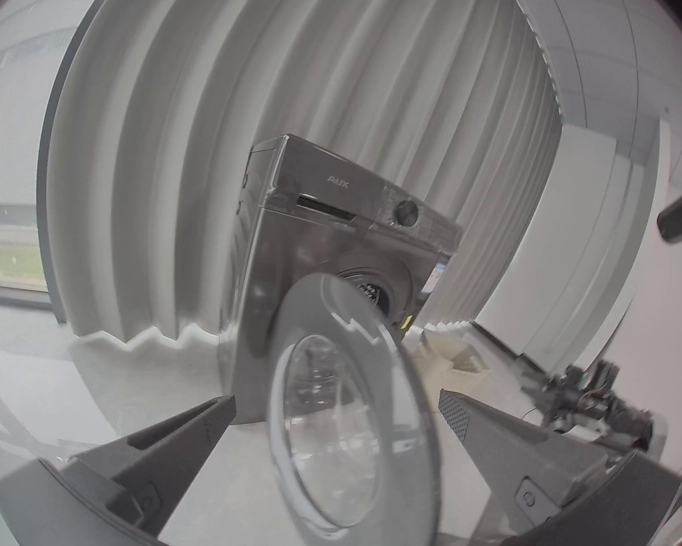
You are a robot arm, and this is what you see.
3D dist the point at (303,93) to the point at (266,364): 85.8 centimeters.
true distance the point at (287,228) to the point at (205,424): 33.2 centimeters.
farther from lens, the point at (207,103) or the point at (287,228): The point at (207,103).
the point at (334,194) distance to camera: 36.8 centimeters.
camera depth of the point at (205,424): 6.5 centimeters.
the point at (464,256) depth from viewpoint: 154.5 centimeters.
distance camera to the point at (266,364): 49.5 centimeters.
